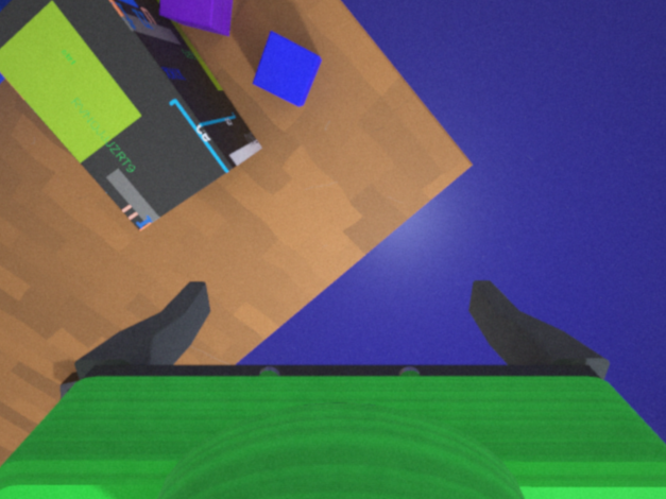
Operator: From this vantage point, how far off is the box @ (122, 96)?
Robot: 220 millimetres
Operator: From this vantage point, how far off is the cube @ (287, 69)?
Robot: 266 millimetres
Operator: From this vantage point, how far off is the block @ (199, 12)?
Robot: 247 millimetres
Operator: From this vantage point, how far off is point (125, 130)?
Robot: 228 millimetres
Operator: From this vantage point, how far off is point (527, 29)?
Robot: 1044 millimetres
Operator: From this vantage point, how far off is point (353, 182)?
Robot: 336 millimetres
